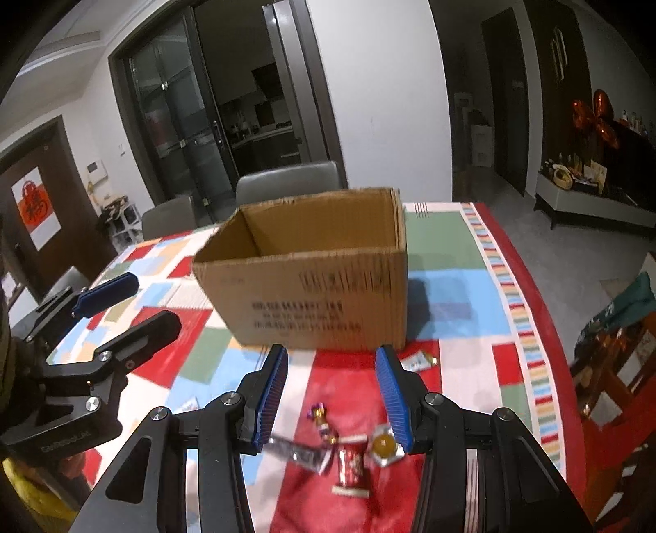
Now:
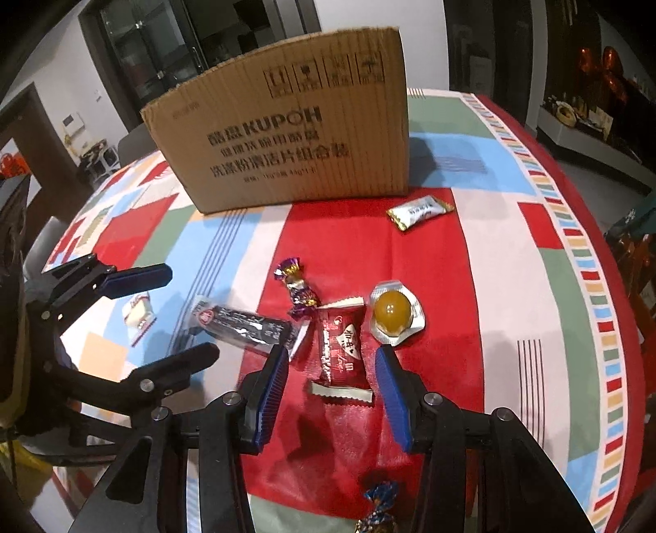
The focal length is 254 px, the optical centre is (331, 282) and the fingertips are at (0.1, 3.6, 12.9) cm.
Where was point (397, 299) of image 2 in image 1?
[387, 439]
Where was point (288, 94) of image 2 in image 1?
[318, 291]
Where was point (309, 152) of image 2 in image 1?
[331, 326]
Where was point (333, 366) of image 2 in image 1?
[346, 478]
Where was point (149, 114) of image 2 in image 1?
[198, 272]
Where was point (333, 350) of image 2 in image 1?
[347, 470]
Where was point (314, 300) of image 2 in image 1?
[335, 437]
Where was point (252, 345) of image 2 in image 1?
[293, 460]
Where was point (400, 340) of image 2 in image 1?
[388, 462]
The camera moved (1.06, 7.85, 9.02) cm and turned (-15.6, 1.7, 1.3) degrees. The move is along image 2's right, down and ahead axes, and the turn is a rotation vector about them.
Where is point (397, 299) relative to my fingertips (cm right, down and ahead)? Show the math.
In image 1: (387, 439)
Lens distortion: too large to triangulate
Depth ≈ 15.0 cm
Right of the camera = (x − centre x) × depth / focal length = (397 − 331) × 15.0 / 254 = 3.9 cm
Down from the camera = (y − centre y) × depth / focal length = (299 − 282) × 15.0 / 254 = 1.0 cm
From the fingertips = (right, down, depth) − fingertips = (3.9, 1.0, 15.0) − (0.1, 3.6, 12.9) = (3.8, -2.6, 2.1) cm
Between the fingers? no
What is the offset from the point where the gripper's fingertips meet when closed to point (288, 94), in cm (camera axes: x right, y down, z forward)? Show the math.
In image 1: (318, 291)
Lens distortion: too large to triangulate
Depth ≈ 14.2 cm
Right of the camera ≈ -3.1 cm
Down from the camera ≈ -13.4 cm
From the fingertips = (right, down, depth) − fingertips = (-3.1, -13.4, 14.2) − (0.1, 3.6, 12.9) = (-3.2, -17.0, 1.3) cm
Between the fingers? no
